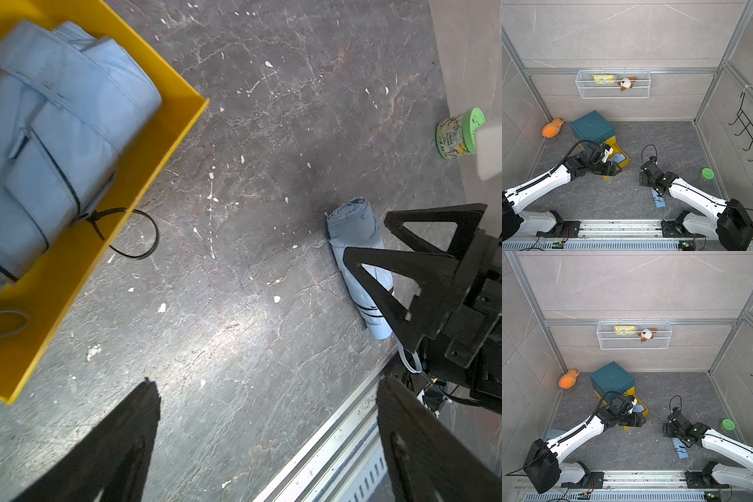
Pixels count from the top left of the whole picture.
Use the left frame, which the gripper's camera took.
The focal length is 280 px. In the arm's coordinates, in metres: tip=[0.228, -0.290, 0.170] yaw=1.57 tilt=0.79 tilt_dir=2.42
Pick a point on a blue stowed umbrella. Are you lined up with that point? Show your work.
Blue stowed umbrella: pixel (10, 164)
Where the gripper would land if lowered vertically: (159, 324)
Offset right in the image: about -0.087 m
Offset up in the image: about 0.091 m
Image right, in the arm's axes = (cos(yaw), sin(yaw)) = (cos(1.57), sin(1.57)) = (0.001, 1.000)
Image up, in the arm's axes = (-sin(yaw), cos(yaw)) = (-1.000, 0.001)
Move = offset right * image right + offset up * image up = -0.087 * (0.001, 1.000) + 0.091 * (-1.000, 0.001) = (-0.091, -0.087) m
Target = tip + move = (0.228, -0.290) + (-0.091, -0.087) = (0.137, -0.377) m
Length of the move = sqrt((-0.091)^2 + (-0.087)^2) = 0.126 m
Lined up (within 0.02 m)? 0.126 >= 0.02, so no
